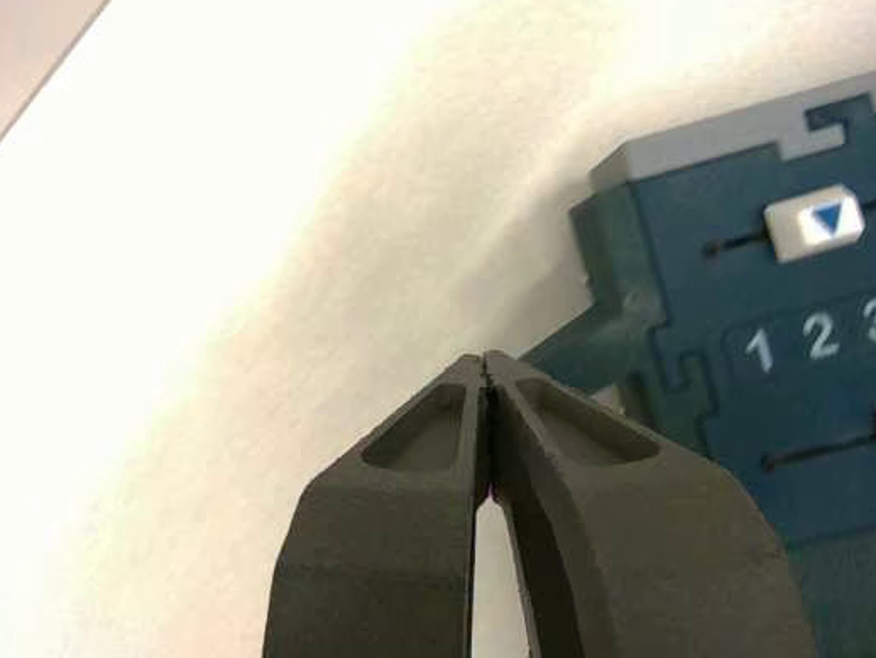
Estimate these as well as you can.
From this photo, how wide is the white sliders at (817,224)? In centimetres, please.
1.5 centimetres
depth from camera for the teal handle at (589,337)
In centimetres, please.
20.1 centimetres
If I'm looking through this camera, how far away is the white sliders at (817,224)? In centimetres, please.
18.9 centimetres
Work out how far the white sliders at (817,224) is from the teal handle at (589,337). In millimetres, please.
66 millimetres
